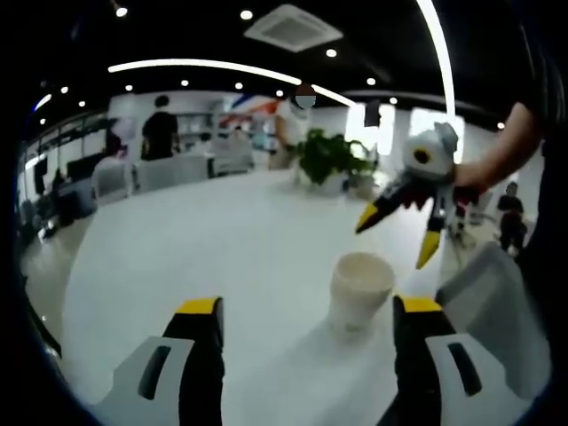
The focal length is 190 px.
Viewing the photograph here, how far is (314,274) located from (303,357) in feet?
0.588

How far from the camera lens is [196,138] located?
12.803ft

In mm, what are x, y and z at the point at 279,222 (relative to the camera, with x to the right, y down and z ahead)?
(-75, 13, 571)

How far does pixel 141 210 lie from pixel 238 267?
577 mm

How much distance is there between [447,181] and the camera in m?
0.215

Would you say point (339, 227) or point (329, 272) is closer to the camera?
point (329, 272)

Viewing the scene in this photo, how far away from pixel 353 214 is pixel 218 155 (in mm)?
2467

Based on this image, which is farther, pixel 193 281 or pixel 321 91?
pixel 321 91

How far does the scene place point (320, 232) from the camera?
529 millimetres

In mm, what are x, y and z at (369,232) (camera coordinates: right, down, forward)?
(201, 43, 554)

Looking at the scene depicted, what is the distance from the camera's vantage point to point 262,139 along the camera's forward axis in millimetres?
4594

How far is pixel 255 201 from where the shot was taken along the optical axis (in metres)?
0.734

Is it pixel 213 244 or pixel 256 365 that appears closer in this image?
pixel 256 365

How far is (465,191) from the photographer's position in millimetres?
207

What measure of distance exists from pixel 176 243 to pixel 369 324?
46.6 cm

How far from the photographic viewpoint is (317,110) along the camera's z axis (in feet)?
18.899

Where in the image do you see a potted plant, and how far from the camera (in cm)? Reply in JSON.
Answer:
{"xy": [328, 160], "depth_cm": 78.6}

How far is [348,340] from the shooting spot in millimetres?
224
